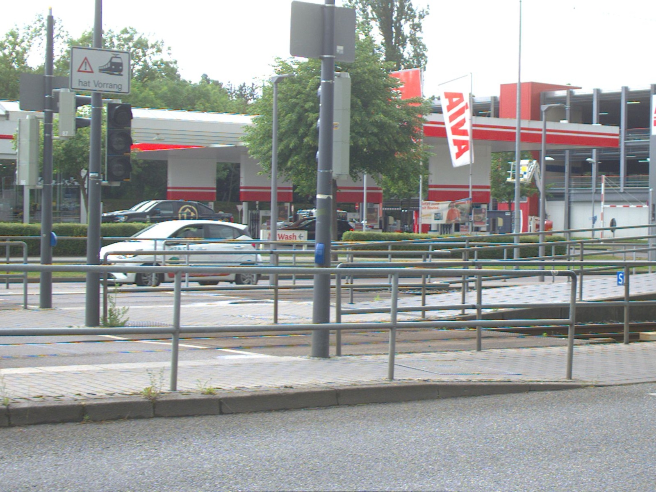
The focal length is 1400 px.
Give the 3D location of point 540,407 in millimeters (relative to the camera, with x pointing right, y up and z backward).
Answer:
(1650, -1242, -10887)

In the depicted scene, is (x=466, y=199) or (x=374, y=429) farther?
(x=466, y=199)

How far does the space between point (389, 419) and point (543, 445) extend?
4.29 feet

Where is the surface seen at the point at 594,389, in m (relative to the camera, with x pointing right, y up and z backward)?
(2.27, -1.21, -11.95)

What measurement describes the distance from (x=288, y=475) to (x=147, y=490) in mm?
906

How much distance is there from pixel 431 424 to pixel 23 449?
2.94 m

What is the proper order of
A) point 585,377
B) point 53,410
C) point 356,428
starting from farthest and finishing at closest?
point 585,377 > point 356,428 > point 53,410

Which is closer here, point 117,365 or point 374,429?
point 374,429

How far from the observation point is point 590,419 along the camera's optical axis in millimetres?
10424

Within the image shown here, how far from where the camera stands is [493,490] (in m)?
7.79

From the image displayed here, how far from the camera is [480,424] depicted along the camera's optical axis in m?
10.0

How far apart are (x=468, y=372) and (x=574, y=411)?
177 cm

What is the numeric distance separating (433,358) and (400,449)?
14.7ft

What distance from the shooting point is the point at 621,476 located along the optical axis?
8334 mm

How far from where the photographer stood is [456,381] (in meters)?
11.6

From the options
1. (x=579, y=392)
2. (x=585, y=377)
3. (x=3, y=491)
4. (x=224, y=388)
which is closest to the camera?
(x=3, y=491)

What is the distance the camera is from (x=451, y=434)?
31.5 feet

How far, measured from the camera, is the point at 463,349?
14.4 meters

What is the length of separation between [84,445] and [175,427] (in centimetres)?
86

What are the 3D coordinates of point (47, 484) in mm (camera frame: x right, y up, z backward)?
(-1496, -1265, -7506)

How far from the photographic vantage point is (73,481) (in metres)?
7.59

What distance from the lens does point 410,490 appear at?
776 cm

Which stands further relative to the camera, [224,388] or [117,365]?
[117,365]
